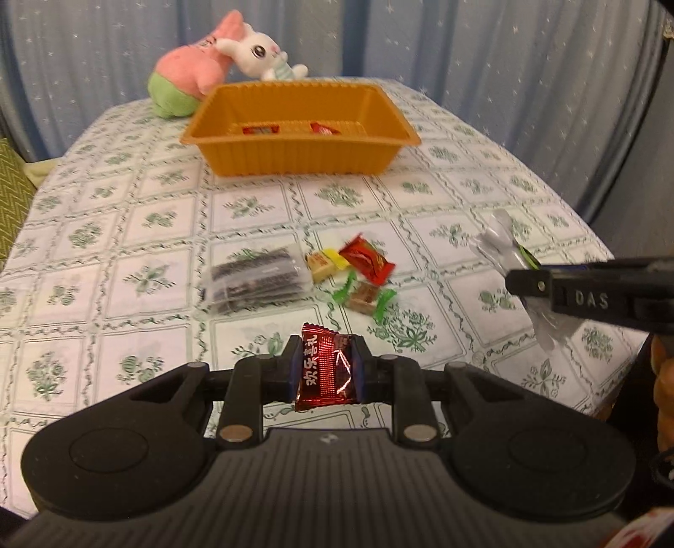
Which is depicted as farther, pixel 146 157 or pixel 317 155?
pixel 146 157

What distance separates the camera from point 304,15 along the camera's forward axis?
0.612 metres

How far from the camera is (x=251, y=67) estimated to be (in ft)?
1.584

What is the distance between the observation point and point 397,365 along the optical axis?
0.314 ft

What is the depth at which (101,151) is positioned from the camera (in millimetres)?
406

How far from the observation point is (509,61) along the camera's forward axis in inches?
26.61

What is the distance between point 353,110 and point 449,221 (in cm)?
26.4

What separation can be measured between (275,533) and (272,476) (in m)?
0.013

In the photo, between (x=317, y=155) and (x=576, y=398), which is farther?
(x=317, y=155)

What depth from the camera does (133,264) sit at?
0.257m

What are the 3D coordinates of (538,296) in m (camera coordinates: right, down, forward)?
(0.130, 0.018, 0.161)

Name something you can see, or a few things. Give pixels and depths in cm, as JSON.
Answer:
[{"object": "orange tray", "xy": [301, 126], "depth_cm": 46.1}, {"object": "dark red foil candy", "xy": [324, 367], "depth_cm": 13.8}, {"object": "green-twist candy", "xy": [364, 297], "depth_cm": 23.5}, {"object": "white rabbit", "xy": [260, 53], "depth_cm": 47.2}, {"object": "yellow candy", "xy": [324, 263], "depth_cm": 25.7}, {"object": "snack pouch", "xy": [499, 248], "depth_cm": 20.2}]

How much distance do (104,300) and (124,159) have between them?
0.272m

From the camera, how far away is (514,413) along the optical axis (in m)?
0.060

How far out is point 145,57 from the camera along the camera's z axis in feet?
2.175

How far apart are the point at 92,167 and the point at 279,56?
1.314ft

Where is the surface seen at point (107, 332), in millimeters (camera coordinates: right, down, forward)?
(-180, 54, 207)

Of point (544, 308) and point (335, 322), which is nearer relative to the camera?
point (544, 308)
